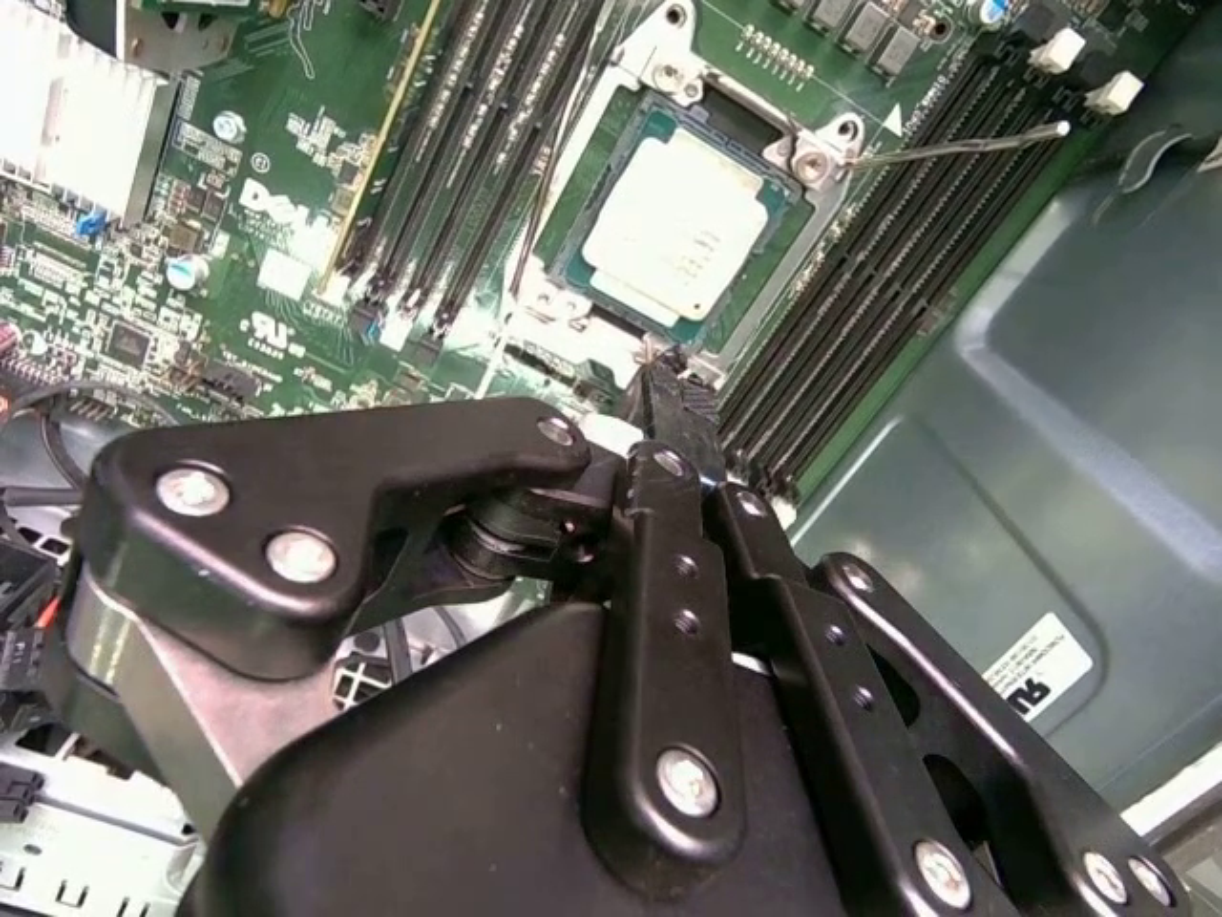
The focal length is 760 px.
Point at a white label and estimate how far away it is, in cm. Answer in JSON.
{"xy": [1045, 663], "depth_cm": 15.6}
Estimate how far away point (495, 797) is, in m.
0.061
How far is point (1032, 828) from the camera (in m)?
0.086
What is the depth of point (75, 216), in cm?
21.6
